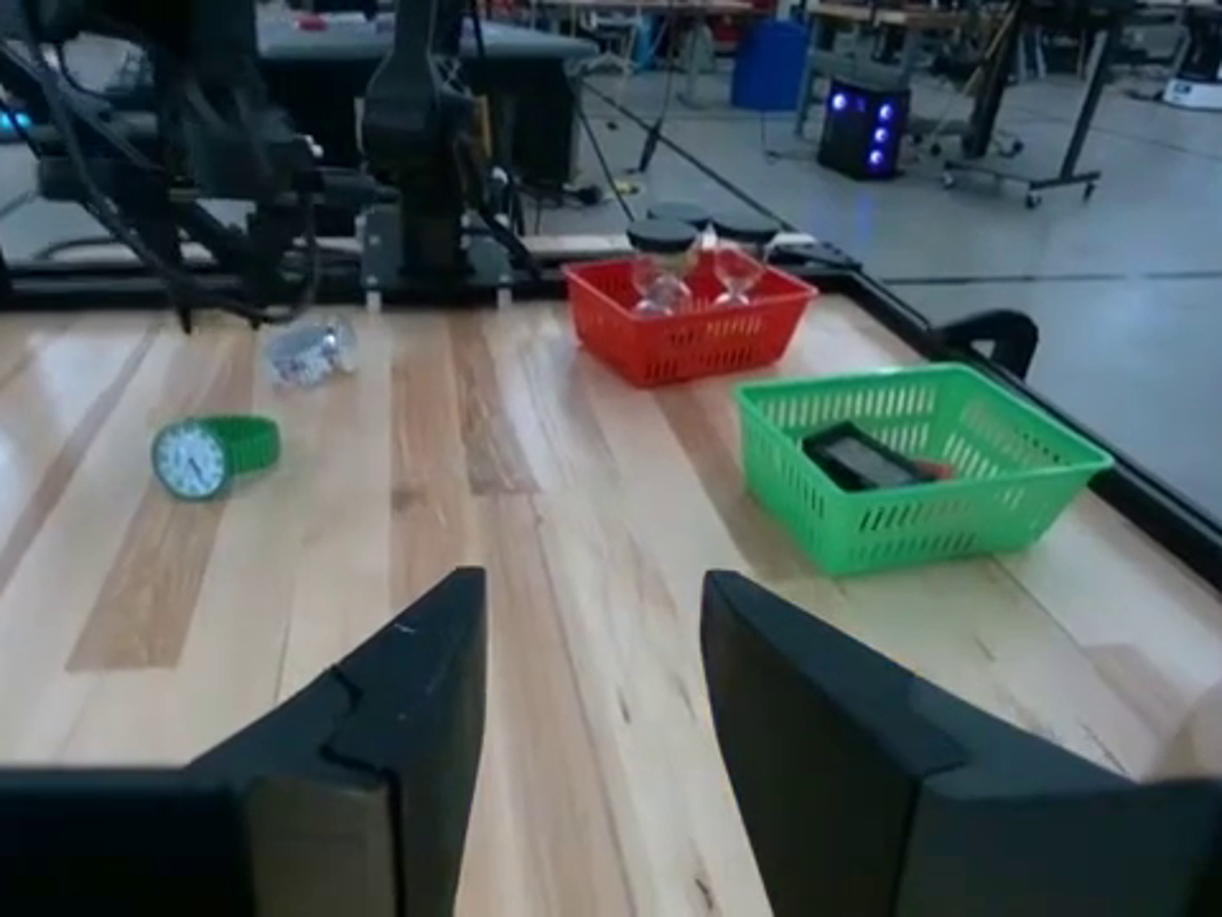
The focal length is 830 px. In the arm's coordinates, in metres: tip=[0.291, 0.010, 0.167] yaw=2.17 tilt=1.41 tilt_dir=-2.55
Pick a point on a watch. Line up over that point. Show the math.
Watch: at (220, 447)
Where the gripper would land: below the image
Error right in the image ≈ -0.166 m
Error up in the image ≈ 0.298 m
Image right, in the arm's axes = (cos(yaw), sin(yaw)) = (cos(2.17), sin(2.17)) = (-0.564, 0.826)
Image up, in the arm's axes = (-sin(yaw), cos(yaw)) = (-0.826, -0.564)
Move = error right × image right + error up × image up = -0.166 × (-0.564, 0.826) + 0.298 × (-0.826, -0.564) = (-0.153, -0.305) m
Target = tip + move = (0.291, 0.010) + (-0.153, -0.305) = (0.138, -0.295) m
Length of the move = √((-0.153)² + (-0.305)²) = 0.341 m
Lined up to begin with (within 0.02 m)? 0.341 ≥ 0.02, so no
